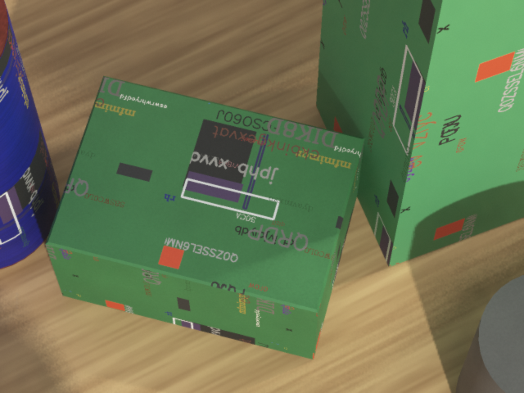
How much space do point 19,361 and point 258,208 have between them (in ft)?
0.338

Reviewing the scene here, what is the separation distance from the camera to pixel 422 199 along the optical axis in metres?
0.517

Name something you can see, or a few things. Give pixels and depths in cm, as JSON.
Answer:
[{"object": "box", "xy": [206, 216], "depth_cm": 51.9}]

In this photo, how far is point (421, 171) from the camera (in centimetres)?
49.4

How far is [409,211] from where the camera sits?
0.522 meters

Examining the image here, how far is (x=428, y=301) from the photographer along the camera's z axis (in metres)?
0.561

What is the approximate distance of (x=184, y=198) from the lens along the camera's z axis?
522mm

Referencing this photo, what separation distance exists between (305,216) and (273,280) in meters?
0.024

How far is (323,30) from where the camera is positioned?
535mm

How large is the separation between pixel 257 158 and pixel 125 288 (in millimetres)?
62

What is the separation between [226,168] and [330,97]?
5.6 cm

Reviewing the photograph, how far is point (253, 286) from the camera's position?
0.510 metres

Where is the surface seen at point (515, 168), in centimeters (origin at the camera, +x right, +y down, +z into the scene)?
(8.3, -0.9, 52.3)

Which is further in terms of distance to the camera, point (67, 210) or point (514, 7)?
point (67, 210)

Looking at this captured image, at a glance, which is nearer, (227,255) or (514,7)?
(514,7)

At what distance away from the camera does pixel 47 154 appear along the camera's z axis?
0.541 metres

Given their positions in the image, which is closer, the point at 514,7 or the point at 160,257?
the point at 514,7

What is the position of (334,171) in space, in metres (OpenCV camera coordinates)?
(0.024, -0.008, 0.525)
